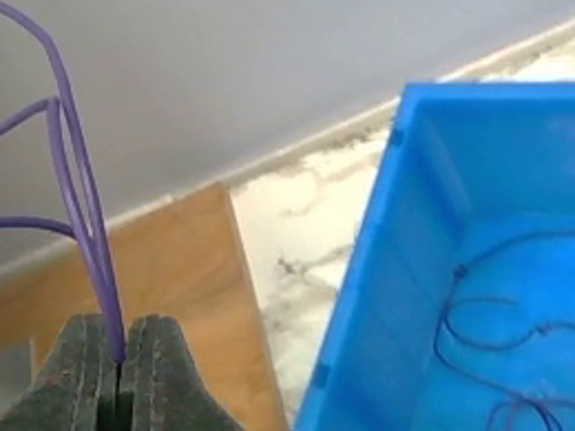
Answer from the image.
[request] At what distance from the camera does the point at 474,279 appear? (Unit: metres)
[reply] 0.528 m
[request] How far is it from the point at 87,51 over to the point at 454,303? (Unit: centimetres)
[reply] 27.8 cm
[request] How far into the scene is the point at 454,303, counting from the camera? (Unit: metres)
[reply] 0.524 m
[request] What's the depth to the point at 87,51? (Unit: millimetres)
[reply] 555 mm
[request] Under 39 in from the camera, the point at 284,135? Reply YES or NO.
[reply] YES
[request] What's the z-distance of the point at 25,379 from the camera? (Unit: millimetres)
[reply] 604 mm
